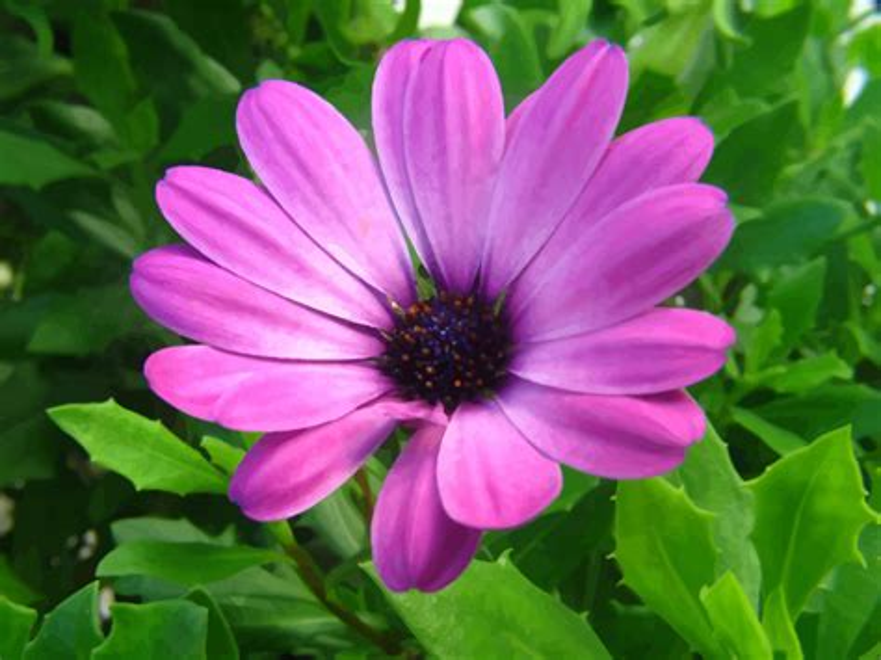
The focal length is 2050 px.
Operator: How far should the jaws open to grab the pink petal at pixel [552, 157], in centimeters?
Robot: 0.9 cm
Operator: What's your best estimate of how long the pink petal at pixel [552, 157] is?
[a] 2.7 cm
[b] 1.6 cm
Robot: a
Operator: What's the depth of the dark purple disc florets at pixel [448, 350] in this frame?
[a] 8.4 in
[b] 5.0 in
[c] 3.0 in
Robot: a
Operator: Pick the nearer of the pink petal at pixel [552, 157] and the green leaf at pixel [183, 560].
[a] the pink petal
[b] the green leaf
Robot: a
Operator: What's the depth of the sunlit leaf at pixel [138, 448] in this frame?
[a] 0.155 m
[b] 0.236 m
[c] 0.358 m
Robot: b
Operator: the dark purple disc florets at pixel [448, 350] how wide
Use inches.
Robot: 0.5 in
